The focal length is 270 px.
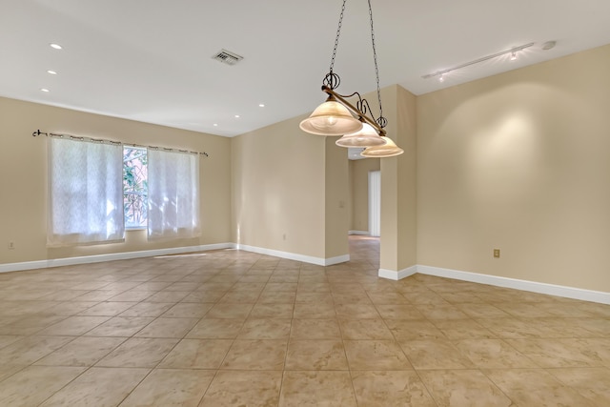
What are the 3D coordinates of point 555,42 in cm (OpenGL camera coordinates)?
(283, 182, -302)

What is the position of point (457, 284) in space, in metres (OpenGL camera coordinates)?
(2.18, -1.16, -3.84)

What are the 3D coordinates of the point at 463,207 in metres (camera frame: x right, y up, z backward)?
(2.41, -0.06, -4.05)

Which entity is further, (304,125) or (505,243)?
(505,243)

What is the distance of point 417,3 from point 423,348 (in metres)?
3.00

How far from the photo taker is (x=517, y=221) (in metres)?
3.63

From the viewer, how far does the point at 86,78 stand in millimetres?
3859

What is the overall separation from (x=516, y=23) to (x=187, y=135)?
638cm

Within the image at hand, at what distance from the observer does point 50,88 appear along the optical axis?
13.8ft

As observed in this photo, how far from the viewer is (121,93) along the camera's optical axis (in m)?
4.41

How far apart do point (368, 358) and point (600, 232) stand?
3275mm

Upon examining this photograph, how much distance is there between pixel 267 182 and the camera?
245 inches

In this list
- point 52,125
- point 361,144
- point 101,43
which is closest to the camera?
point 361,144

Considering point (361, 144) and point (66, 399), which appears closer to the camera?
point (66, 399)

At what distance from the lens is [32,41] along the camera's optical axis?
2.96 meters

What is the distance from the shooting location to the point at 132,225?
5.92 m

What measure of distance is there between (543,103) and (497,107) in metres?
0.49

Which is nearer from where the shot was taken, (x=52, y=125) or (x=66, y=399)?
(x=66, y=399)

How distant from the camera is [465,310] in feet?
9.60

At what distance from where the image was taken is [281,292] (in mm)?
3561

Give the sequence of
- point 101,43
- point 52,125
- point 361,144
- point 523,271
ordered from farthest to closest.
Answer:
point 52,125, point 523,271, point 101,43, point 361,144

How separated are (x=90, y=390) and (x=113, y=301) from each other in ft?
6.02

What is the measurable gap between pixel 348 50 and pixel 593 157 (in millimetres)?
3159
